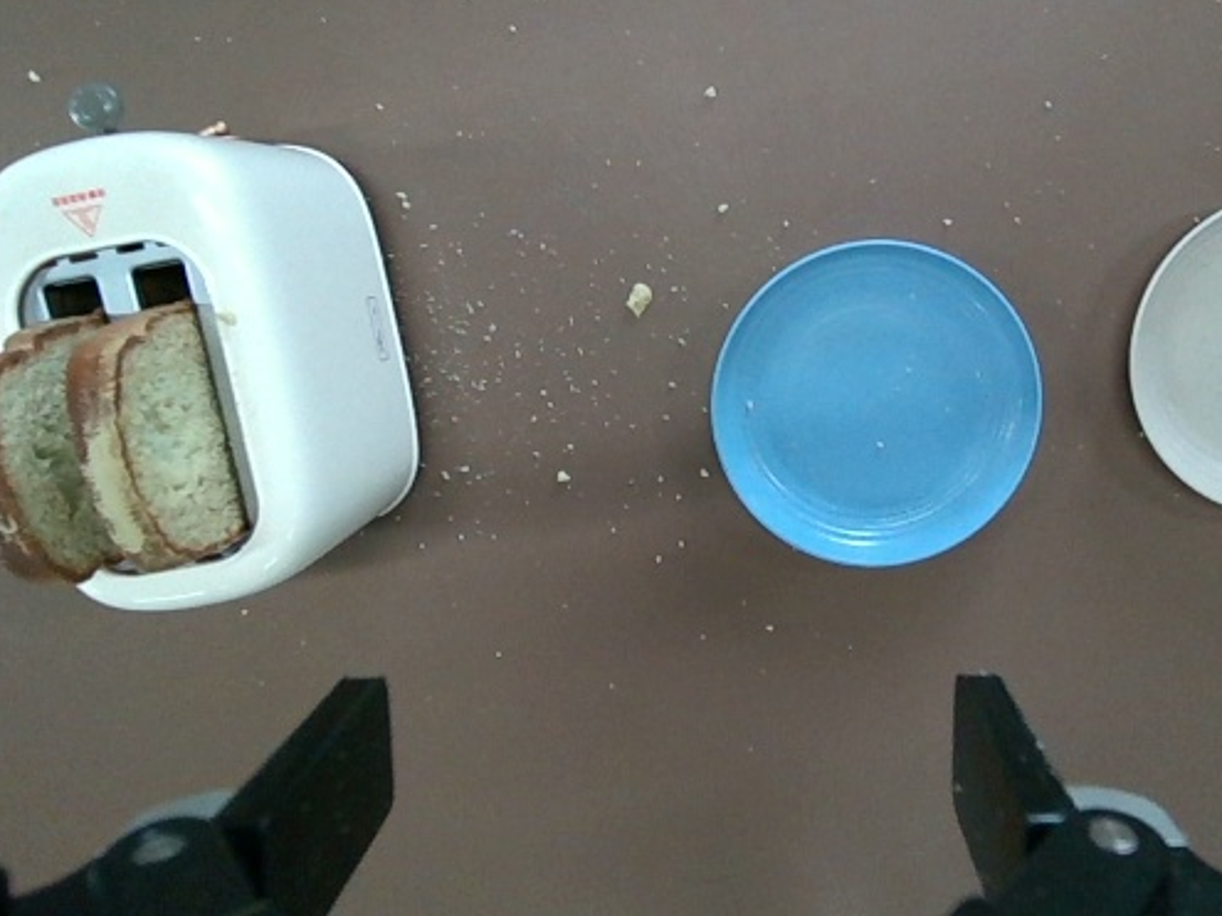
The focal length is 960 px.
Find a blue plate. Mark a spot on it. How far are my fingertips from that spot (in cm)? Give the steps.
Where the fingertips would meet: pixel (676, 695), depth ≈ 16.4 cm
Blue plate: pixel (880, 374), depth ≈ 58.6 cm
Ahead = object depth - fingertip depth = 58.6 - 16.4 = 42.2 cm
Right of the fingertips ≈ 9.8 cm
Down from the fingertips ≈ -3.8 cm
Total distance = √(ahead² + right² + down²) = √(42.2² + 9.8² + (-3.8)²) = 43.5 cm
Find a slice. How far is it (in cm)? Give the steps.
Location: (144, 398)
Edges: (120, 319), (182, 561)
Apparent size = √((182 - 120)² + (561 - 319)²) = 250 px
Actual size ≈ 10.2 cm
Depth = focal length · actual size / apparent size = 960 · 10.2 / 250 = 39.2 cm
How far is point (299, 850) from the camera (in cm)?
11.9
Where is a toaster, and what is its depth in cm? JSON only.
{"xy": [117, 223], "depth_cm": 42.3}
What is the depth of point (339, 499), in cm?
47.5
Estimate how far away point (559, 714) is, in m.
0.62
